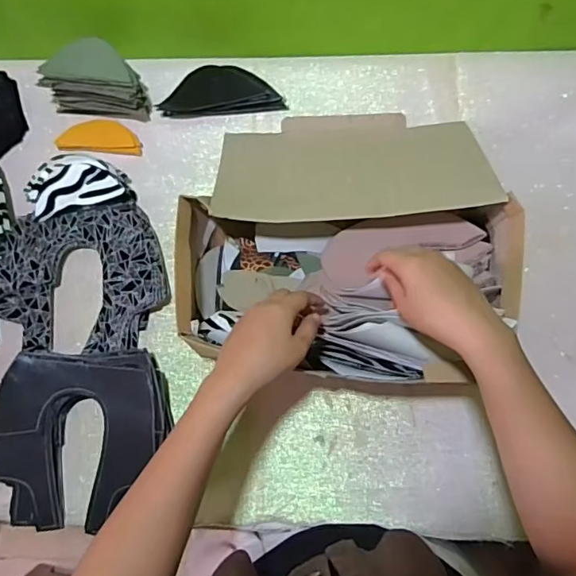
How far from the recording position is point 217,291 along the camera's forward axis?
0.597 metres

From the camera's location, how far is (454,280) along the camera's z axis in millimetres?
416

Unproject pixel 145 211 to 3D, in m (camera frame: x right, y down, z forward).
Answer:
(-0.181, -0.097, 0.642)

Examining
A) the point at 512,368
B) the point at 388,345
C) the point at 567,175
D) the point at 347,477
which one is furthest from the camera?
the point at 567,175

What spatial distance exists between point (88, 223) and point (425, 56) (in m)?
0.494

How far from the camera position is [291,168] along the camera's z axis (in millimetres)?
648

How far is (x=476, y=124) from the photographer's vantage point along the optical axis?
0.664 metres

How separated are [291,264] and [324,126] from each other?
0.202 meters

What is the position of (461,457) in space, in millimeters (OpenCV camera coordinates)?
(191, 186, 557)

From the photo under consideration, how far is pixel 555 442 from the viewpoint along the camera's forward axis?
1.231ft

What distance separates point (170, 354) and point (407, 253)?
313 millimetres

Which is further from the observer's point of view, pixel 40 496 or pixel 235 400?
pixel 40 496

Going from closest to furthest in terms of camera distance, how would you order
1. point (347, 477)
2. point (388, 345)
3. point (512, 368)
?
point (512, 368)
point (388, 345)
point (347, 477)

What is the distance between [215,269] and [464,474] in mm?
361

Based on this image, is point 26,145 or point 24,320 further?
point 26,145

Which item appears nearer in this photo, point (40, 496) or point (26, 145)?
point (40, 496)

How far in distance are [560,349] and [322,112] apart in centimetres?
41.8

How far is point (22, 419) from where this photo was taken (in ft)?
1.813

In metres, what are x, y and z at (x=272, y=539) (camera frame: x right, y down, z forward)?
(-0.016, 0.264, 0.531)

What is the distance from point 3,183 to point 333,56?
46.3cm

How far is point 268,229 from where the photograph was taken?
603mm

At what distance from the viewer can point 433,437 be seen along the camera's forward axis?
1.847ft

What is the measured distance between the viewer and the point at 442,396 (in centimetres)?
57.2
